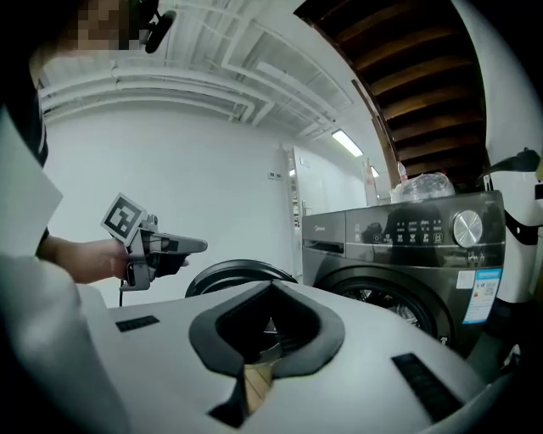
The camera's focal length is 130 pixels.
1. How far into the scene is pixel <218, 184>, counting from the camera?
I'd estimate 129 cm.
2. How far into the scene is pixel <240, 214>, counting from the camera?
I'd estimate 141 cm.
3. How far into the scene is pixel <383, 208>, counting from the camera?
I'd estimate 24 cm.
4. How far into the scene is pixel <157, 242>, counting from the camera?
I'd estimate 17 cm.
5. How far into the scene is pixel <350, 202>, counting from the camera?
I'd estimate 294 cm.
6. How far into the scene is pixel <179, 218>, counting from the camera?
I'd estimate 106 cm.
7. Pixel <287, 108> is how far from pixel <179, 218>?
Just about 189 cm.
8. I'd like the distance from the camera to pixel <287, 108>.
144 cm, roughly.
